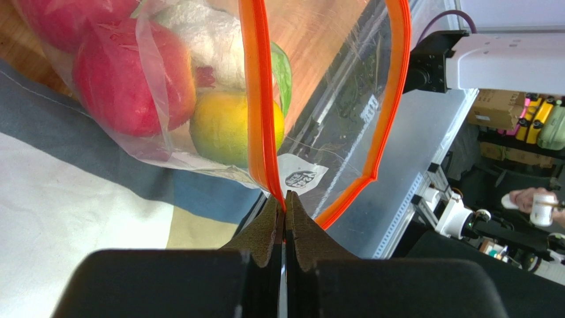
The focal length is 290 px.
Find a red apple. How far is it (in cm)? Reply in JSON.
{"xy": [111, 77], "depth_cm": 16.7}
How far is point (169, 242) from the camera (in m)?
0.221
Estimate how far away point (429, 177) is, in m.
0.868
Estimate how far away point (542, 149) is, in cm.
327.3
